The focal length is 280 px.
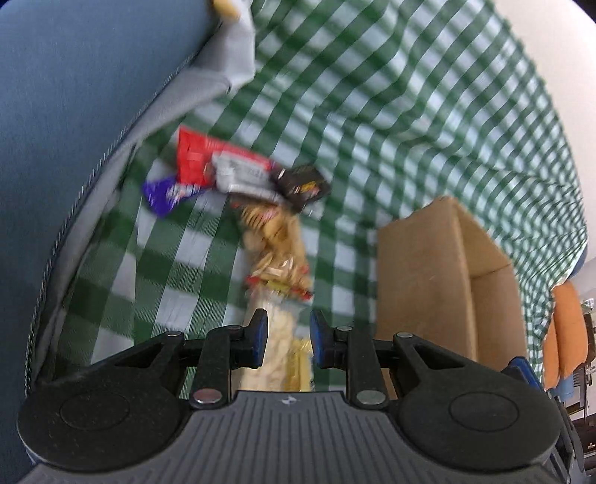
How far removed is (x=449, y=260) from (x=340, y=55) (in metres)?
0.351

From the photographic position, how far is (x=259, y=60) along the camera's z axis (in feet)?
1.269

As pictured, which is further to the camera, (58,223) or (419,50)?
(419,50)

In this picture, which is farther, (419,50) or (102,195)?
(419,50)

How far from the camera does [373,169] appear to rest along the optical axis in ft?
1.493

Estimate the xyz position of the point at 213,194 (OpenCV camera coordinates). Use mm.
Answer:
(-79, -56, 273)

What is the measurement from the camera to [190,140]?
0.236m

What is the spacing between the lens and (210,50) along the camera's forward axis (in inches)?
11.62

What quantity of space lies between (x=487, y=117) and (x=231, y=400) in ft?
2.172

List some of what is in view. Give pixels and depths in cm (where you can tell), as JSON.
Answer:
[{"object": "green checked cloth", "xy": [391, 112], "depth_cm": 43.2}, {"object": "orange cushion", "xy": [566, 335]}, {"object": "black wrapper", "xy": [302, 184], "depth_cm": 29.7}, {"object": "purple wrapper", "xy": [170, 194], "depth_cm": 22.4}, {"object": "red-and-silver packet", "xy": [224, 164], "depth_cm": 23.5}, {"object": "pale snack packet", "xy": [278, 346], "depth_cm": 22.3}]

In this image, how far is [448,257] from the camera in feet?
0.901

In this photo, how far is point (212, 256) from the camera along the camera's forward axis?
250mm

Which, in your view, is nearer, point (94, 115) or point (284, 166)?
point (94, 115)

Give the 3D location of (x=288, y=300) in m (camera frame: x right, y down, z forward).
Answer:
(-0.002, 0.051, 0.272)

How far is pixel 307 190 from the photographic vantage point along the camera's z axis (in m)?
0.299

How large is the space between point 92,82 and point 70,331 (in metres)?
0.162

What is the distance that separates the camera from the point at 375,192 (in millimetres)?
433

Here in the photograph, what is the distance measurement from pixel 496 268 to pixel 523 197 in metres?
0.351
